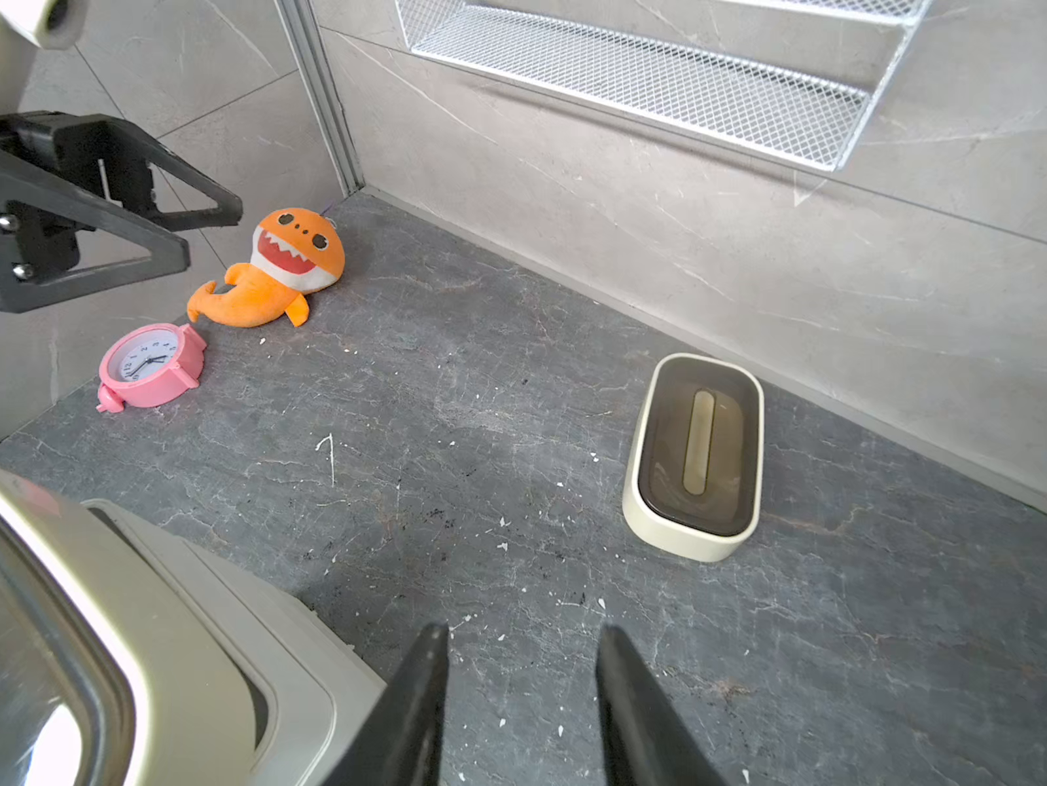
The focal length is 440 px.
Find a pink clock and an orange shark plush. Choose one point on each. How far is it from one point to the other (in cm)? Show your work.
Pink clock: at (151, 364), depth ≈ 57.9 cm
Orange shark plush: at (295, 263), depth ≈ 61.7 cm
Difference across the image ≈ 21.6 cm
Depth difference = 61.7 - 57.9 = 3.8 cm
Distance = sqrt(difference across the image^2 + depth difference^2) = sqrt(21.6^2 + 3.8^2) = 21.9 cm
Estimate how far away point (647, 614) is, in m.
0.427
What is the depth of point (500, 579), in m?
0.447
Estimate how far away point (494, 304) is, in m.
0.656
